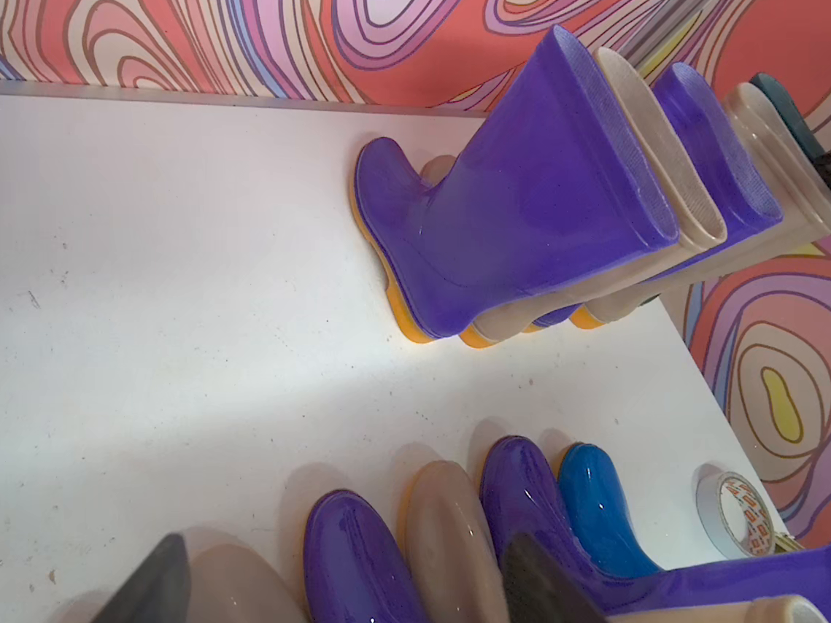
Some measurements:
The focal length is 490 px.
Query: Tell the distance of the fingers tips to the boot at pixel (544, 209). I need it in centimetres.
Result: The gap is 33.3 centimetres.
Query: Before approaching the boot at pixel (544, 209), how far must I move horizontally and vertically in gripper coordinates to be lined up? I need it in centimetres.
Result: Move 15.2 centimetres to the right and 3.2 centimetres down.
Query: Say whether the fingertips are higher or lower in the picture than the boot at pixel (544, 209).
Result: In the picture, the fingertips appear lower than the boot at pixel (544, 209).
